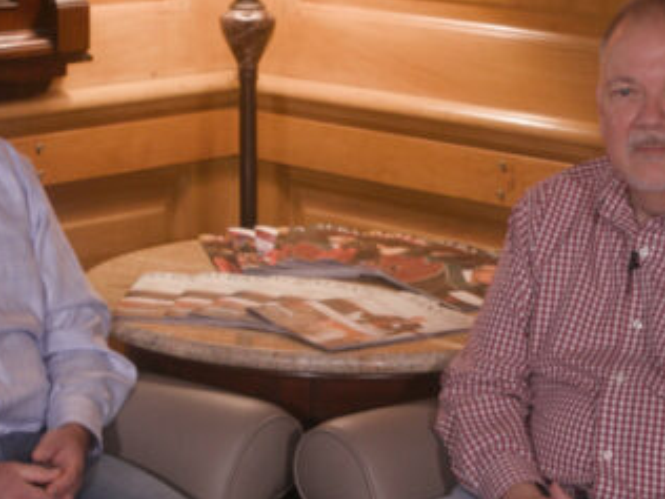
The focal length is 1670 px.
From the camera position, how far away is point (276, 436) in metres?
2.28

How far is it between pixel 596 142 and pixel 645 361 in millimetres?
1008

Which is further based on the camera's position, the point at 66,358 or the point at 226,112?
the point at 226,112

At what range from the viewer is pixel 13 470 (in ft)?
6.80

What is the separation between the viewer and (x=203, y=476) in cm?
226

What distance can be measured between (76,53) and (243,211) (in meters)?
0.44

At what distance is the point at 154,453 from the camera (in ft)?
7.62

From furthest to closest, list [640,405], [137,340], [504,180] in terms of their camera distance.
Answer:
[504,180] → [137,340] → [640,405]

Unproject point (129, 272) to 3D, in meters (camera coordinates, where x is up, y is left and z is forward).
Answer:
(-0.04, 0.34, 2.82)

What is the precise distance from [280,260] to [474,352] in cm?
64

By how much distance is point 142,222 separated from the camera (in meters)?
3.61

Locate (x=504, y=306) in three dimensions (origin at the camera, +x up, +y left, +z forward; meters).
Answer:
(-0.08, -0.23, 2.28)

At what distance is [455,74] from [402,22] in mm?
168

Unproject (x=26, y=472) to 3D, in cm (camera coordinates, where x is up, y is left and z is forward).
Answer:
(-28, 38, 208)

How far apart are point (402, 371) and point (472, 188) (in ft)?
3.18

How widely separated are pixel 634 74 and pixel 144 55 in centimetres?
162

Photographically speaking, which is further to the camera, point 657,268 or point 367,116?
point 367,116

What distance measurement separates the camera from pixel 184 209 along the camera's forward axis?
3.70 metres

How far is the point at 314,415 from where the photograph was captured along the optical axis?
98.4 inches

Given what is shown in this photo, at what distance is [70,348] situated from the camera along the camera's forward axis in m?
2.34

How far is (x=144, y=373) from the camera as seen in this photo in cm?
246

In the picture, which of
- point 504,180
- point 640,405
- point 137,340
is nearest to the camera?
point 640,405

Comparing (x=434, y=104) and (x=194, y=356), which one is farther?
(x=434, y=104)
